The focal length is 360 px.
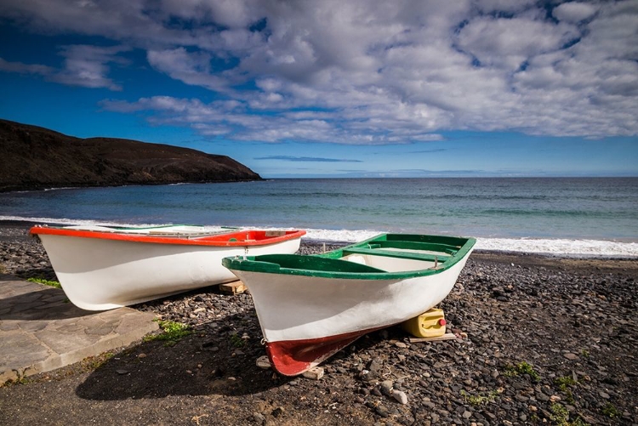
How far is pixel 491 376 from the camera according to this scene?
4.47 m

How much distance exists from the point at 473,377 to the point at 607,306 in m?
4.95

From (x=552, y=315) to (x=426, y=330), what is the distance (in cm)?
311

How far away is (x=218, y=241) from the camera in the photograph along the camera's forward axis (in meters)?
7.62

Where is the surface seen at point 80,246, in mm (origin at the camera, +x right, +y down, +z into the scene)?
(-3851, 535, 5789)

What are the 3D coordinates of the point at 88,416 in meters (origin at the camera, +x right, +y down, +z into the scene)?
(-2.33, 2.06, 3.63)

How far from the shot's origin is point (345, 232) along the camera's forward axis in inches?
797

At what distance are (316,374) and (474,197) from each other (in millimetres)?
49379

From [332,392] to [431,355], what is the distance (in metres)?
1.66

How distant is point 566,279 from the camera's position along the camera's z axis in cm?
990

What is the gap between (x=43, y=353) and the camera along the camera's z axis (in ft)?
14.7

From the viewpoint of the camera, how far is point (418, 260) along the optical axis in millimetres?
6285

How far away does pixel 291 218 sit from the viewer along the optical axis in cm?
2844

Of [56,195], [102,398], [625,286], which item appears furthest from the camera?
[56,195]

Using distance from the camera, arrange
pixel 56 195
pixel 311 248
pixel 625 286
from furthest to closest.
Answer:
pixel 56 195, pixel 311 248, pixel 625 286

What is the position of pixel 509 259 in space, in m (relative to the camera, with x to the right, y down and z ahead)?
(6.83, 1.67, 12.82)

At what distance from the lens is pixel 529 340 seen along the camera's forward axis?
558 centimetres

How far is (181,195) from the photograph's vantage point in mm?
56625

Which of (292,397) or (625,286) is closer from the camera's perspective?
(292,397)

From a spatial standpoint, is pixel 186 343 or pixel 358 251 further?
pixel 358 251

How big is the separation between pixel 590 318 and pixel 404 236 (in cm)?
374

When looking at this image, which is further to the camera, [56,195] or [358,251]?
[56,195]

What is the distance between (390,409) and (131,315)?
4537 millimetres
